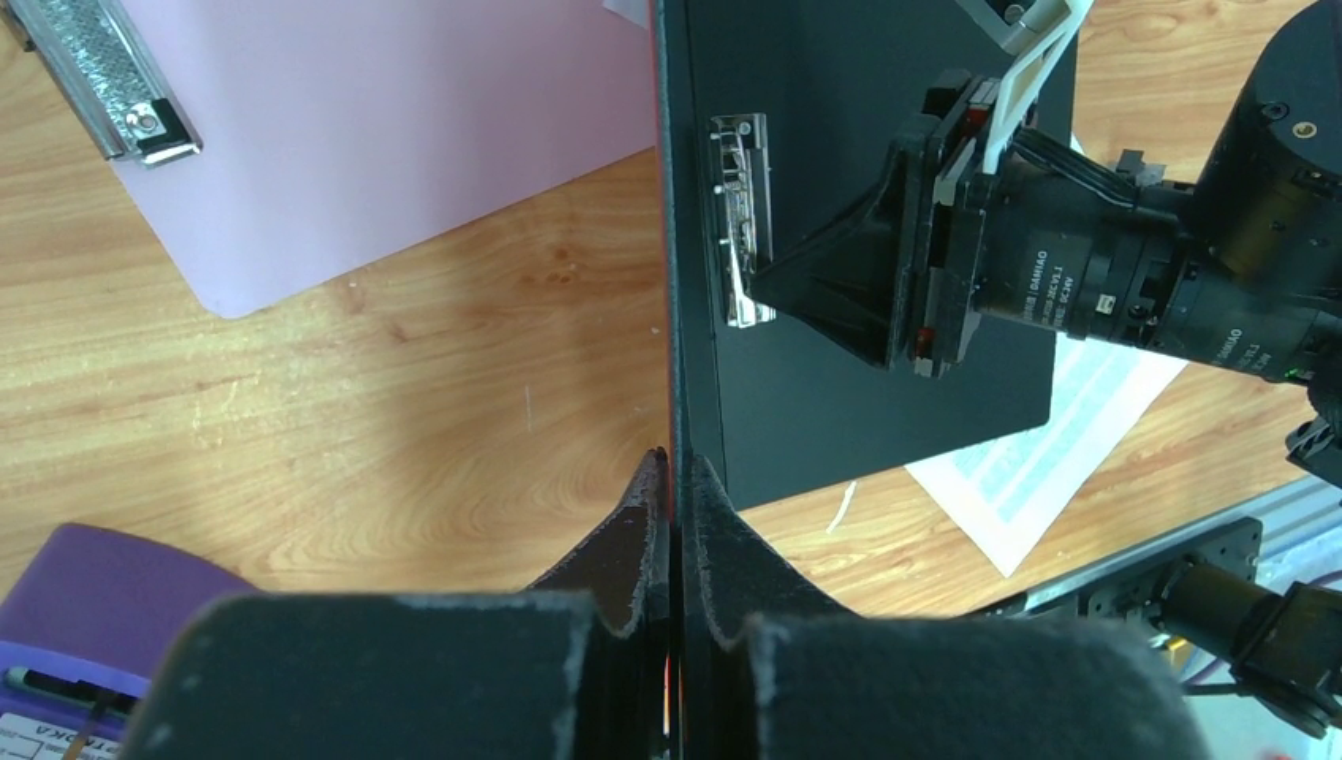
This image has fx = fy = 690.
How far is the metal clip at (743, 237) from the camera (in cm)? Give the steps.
Actual span: about 9.9 cm
Endpoints: (737, 116), (749, 326)
Span in pixels = sqrt((749 - 737)^2 + (326 - 116)^2) = 210 px
Distance = focal length * actual span / span in pixels = 690 * 9.9 / 210 = 32.5 cm
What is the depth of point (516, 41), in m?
0.280
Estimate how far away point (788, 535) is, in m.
0.393
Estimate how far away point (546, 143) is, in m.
0.294
